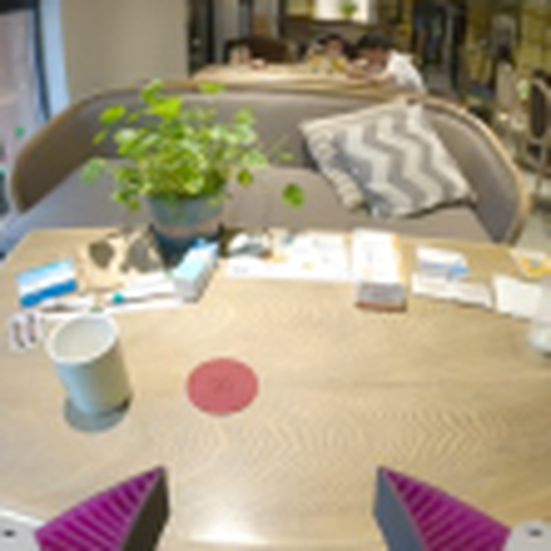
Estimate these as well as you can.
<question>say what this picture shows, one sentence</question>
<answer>A gripper's view of a light wooden table with a pale cup, a round red disc, a potted plant and some small boxes and papers, in front of a curved sofa.</answer>
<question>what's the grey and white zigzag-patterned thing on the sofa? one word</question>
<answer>cushion</answer>
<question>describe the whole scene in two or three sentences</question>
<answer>A wooden table holds a pale cup on the left, a flat red disc near the middle, and a row of boxes, cards and papers toward the back with a leafy green plant in a pot. Behind it is a curved grey-brown sofa with a zigzag-patterned cushion, and farther back people are at another table. Two purple gripper fingers show at the bottom corners.</answer>
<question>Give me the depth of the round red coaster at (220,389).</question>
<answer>~521 mm</answer>
